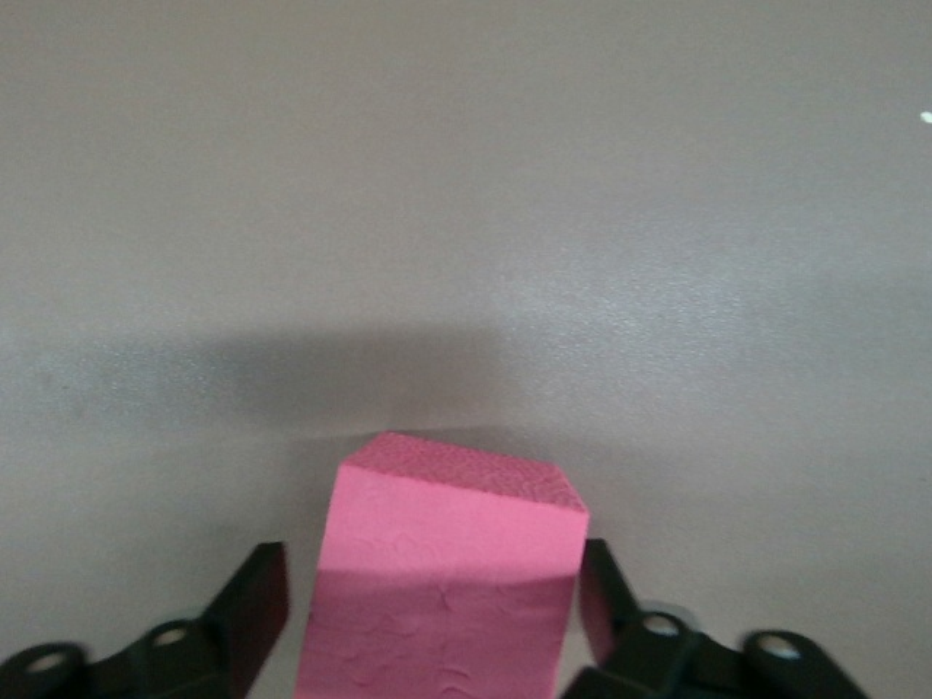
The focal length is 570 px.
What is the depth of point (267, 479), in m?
0.188
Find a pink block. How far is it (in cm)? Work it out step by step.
Pixel: (452, 552)
Edge pixels: (320, 560), (568, 608)
Size in pixels = √((568 − 320)² + (608 − 560)²) = 253 px
Physical size ≈ 5.8 cm
Distance = focal length × physical size / size in pixels = 570 × 5.8 / 253 = 13.1 cm
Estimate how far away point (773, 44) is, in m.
0.184
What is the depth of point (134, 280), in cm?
18.8
